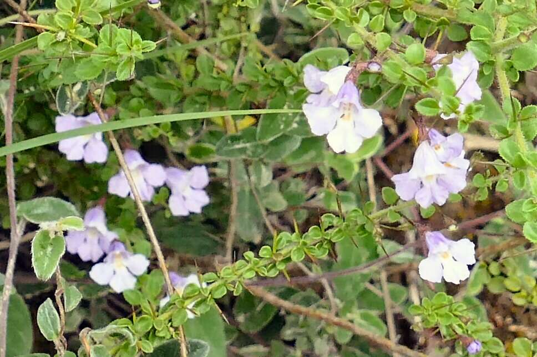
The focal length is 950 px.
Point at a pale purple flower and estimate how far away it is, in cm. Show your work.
Location: (338, 110)
Endpoints: (307, 66), (361, 144)
Span in the image = √((361 − 307)² + (144 − 66)²) = 95 px
True span ≈ 2.3 cm
Distance from the camera = focal length × true span / span in the image = 950 × 2.3 / 95 = 23.0 cm
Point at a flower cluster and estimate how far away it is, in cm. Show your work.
Location: (159, 176)
Endpoints: (115, 175), (208, 196)
Span in the image = √((208 − 115)² + (196 − 175)²) = 95 px
True span ≈ 2.8 cm
Distance from the camera = focal length × true span / span in the image = 950 × 2.8 / 95 = 28.0 cm
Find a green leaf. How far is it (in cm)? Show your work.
Location: (324, 56)
Endpoints: (298, 59), (348, 53)
Span in the image = √((348 − 298)² + (59 − 53)²) = 50 px
True span ≈ 1.4 cm
Distance from the camera = focal length × true span / span in the image = 950 × 1.4 / 50 = 26.6 cm
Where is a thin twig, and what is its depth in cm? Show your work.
Location: (329, 274)
Endpoints: (246, 285), (414, 245)
Span in the image = √((414 − 246)² + (285 − 245)²) = 173 px
True span ≈ 5.1 cm
Distance from the camera = focal length × true span / span in the image = 950 × 5.1 / 173 = 28.0 cm
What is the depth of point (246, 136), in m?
0.28
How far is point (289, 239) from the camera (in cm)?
24.5
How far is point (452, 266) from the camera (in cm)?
24.4
